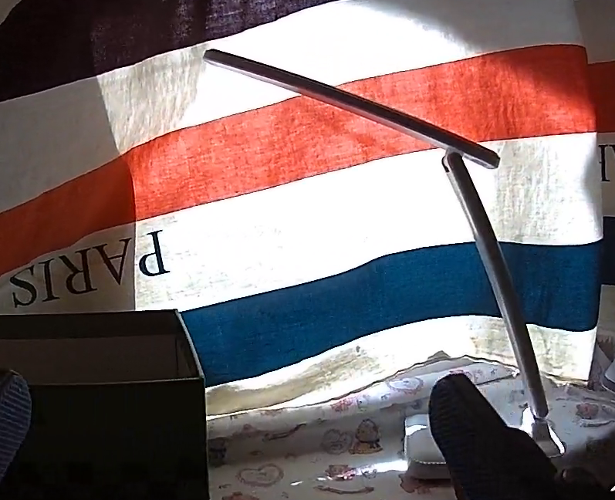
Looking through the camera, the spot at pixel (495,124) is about 329 millimetres away.
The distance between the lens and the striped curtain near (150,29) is 275 millimetres.
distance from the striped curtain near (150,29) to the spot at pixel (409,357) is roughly 332 millimetres
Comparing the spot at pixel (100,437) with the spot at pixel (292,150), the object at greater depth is the spot at pixel (292,150).
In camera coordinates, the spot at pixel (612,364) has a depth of 456 millimetres.
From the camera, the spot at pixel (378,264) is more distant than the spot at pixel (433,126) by 61 millimetres.
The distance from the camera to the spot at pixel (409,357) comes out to 404 millimetres.
